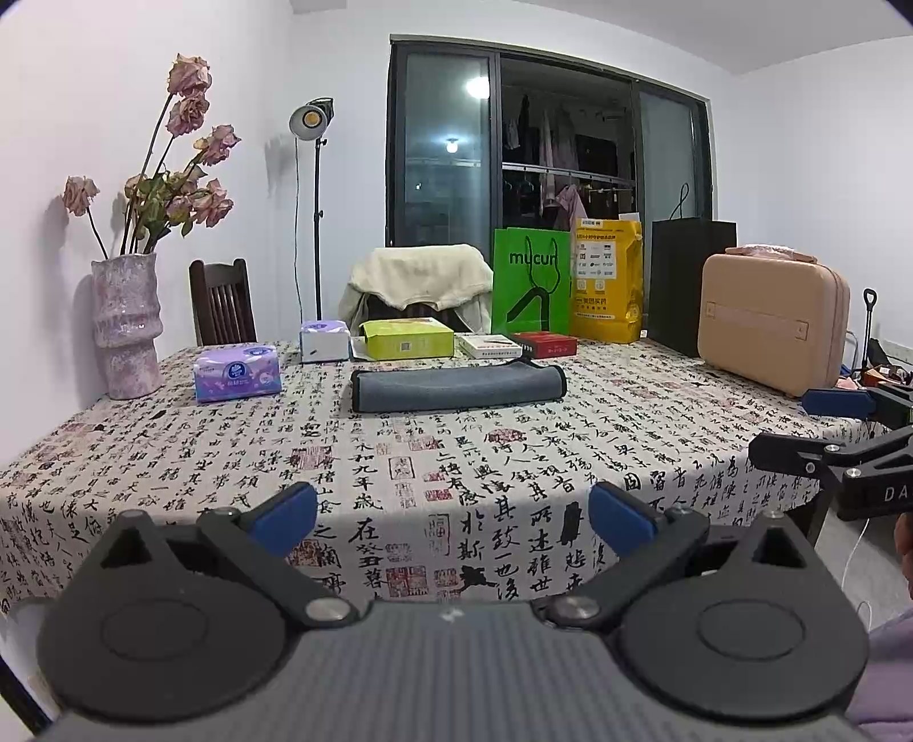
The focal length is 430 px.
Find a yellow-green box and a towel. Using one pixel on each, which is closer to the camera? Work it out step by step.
Yellow-green box: at (423, 336), depth ~ 81.8 cm
Towel: at (442, 277), depth ~ 176.1 cm
Comparison: 81.8 < 176.1
Closer to the camera: yellow-green box
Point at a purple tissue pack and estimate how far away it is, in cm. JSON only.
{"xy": [235, 372], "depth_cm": 56.3}
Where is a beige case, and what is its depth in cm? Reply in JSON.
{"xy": [771, 318], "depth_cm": 58.4}
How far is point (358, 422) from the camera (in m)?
0.508
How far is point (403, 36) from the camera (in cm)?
189.1
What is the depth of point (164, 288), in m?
0.849
